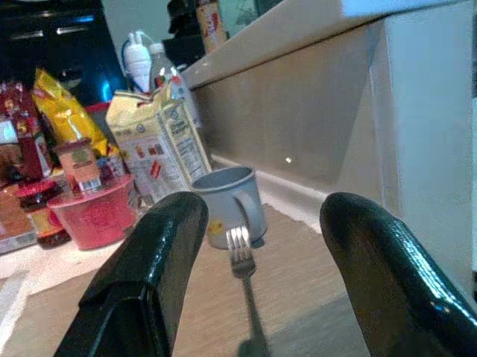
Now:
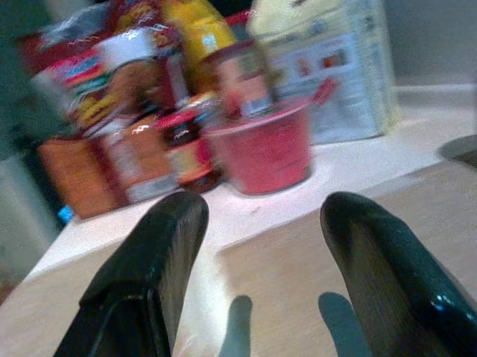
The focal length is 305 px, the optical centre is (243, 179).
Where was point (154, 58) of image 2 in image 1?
[20, 142]
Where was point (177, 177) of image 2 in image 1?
[35, 233]
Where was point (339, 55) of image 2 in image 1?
[158, 147]
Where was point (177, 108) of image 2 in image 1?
[42, 177]
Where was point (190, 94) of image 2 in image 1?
[55, 166]
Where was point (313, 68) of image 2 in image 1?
[145, 153]
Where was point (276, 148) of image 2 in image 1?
[98, 217]
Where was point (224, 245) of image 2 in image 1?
[41, 290]
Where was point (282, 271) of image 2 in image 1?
[60, 306]
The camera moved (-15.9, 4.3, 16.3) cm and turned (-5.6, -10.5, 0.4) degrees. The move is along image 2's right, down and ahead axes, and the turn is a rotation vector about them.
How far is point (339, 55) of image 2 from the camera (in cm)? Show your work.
Same point in image 1: (158, 147)
Lens distortion: small
With the camera's turn undone = (158, 147) rotated by (5.6, 10.5, -0.4) degrees = (215, 118)
Shift in x = 215 - 339 = -124 px
Pixels from centre = 215 - 243 = -28 px
Depth = (focal length * move right - pixels from centre * move ahead) / shift = (305 * (-15.9) - (-28) * 16.3) / (-124) = (-4849.5 - (-456.4)) / (-124) = -4393.1 / (-124) = 35.4 cm
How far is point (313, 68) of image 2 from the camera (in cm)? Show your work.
Same point in image 1: (145, 153)
Lens distortion: small
With the camera's turn undone = (145, 153) rotated by (5.6, 10.5, -0.4) degrees = (203, 125)
Shift in x = 203 - 313 = -110 px
Pixels from centre = 203 - 243 = -40 px
Depth = (focal length * move right - pixels from centre * move ahead) / shift = (305 * (-15.9) - (-40) * 16.3) / (-110) = (-4849.5 - (-652)) / (-110) = -4197.5 / (-110) = 38.2 cm
